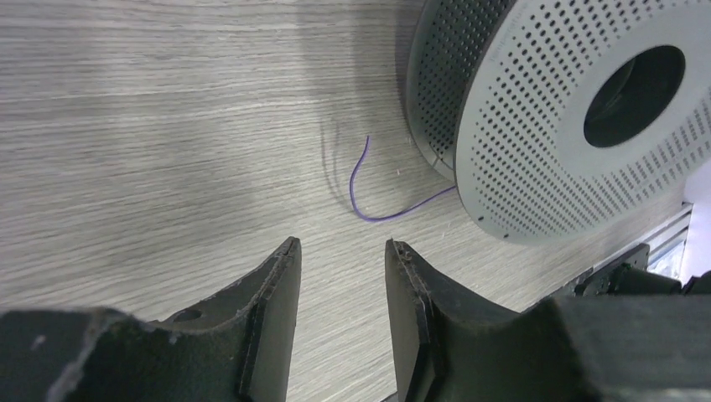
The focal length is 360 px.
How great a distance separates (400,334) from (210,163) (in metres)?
0.12

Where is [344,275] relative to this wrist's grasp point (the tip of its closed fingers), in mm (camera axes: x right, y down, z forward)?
(-4, 29, 84)

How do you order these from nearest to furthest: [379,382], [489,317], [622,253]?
1. [489,317]
2. [379,382]
3. [622,253]

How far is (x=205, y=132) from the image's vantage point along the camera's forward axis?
170mm

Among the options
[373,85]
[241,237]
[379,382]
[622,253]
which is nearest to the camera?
[241,237]

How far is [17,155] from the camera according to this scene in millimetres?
134

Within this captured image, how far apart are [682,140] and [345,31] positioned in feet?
0.68

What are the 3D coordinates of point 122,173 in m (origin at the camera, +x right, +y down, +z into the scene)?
(-0.100, -0.012, 0.154)

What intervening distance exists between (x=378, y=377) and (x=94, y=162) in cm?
22.9

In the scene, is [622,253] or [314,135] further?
[622,253]

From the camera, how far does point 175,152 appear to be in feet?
0.54

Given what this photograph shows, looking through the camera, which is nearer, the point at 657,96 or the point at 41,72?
the point at 41,72

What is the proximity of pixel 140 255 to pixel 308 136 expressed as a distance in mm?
100

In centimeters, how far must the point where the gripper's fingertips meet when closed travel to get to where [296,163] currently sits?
7.0

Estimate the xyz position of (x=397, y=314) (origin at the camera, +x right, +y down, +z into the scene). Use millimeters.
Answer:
(13, 34, 109)

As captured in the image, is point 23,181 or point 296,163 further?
point 296,163

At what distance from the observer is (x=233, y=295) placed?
0.287ft

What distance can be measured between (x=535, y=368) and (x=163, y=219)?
0.17 meters

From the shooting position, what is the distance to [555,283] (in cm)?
40.4

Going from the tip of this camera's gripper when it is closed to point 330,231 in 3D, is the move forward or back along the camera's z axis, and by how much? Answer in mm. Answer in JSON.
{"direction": "forward", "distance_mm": 71}

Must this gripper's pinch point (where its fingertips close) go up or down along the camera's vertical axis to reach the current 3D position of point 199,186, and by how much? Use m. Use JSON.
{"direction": "up", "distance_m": 0.026}

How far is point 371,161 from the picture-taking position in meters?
0.23

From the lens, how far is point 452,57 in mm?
215

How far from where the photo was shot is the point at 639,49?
159 millimetres

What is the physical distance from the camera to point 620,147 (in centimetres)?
19.9

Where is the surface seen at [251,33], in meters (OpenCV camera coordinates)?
(-0.050, -0.081, 0.173)

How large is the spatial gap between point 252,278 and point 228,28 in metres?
0.12
